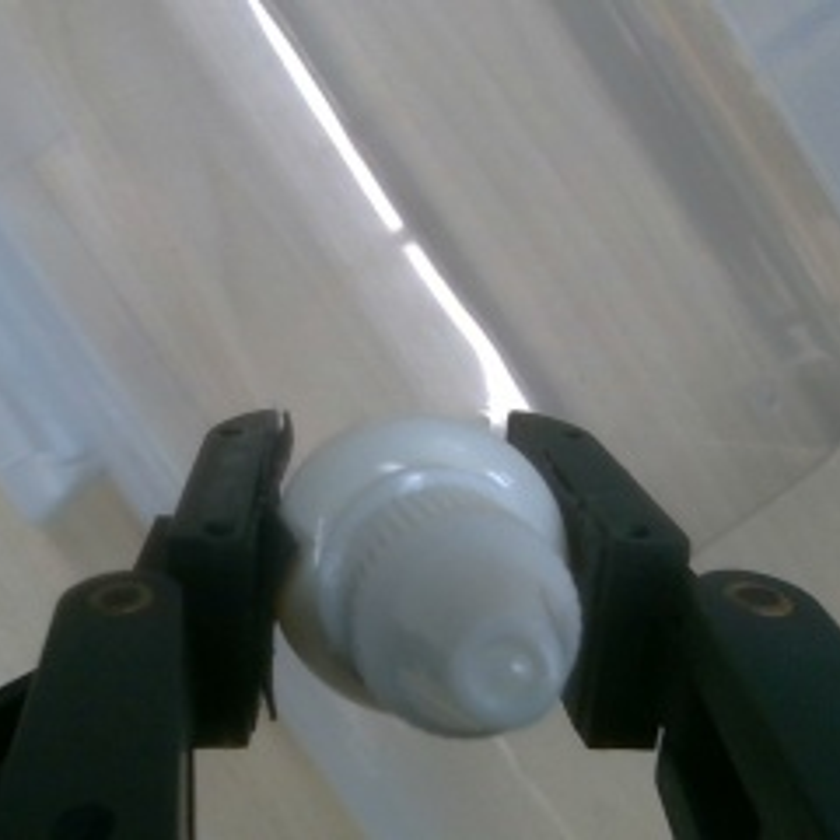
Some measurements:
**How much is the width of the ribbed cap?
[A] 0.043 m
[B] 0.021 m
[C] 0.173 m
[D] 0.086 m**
B

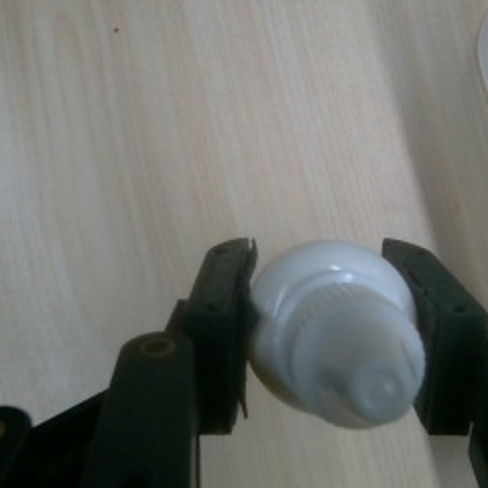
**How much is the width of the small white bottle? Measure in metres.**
0.030 m.

